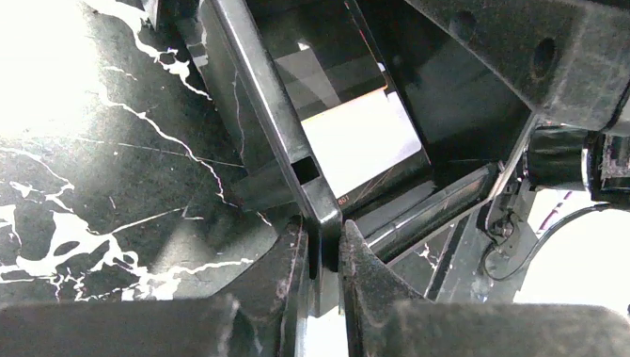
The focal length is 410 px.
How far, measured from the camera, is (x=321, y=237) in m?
0.120

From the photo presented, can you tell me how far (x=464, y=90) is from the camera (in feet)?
0.647

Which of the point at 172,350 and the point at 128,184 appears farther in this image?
the point at 128,184

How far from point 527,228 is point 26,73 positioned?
1.423ft

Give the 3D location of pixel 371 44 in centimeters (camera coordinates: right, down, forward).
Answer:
(3.2, -7.5, 22.6)

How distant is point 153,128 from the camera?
19.1cm

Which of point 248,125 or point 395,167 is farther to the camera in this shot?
point 395,167

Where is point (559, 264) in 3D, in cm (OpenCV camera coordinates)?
(30.3, 10.6, 48.6)

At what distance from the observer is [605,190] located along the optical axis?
12.62 inches

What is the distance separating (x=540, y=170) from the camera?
376 millimetres

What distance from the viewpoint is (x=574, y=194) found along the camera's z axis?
49.2 centimetres

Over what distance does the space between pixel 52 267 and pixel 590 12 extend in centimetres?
19.9

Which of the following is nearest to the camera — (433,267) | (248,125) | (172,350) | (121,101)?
(172,350)

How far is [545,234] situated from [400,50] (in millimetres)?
345

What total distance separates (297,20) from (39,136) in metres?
0.126

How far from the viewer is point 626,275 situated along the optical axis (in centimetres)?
66.6

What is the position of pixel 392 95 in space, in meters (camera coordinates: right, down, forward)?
(0.044, -0.046, 0.226)

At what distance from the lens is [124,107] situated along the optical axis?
18.3cm

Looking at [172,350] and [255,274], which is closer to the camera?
[172,350]

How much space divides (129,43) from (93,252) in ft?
0.305

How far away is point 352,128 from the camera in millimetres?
211

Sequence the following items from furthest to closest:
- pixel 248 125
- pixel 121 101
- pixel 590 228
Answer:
pixel 590 228
pixel 121 101
pixel 248 125

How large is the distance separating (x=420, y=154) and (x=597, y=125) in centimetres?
14.5
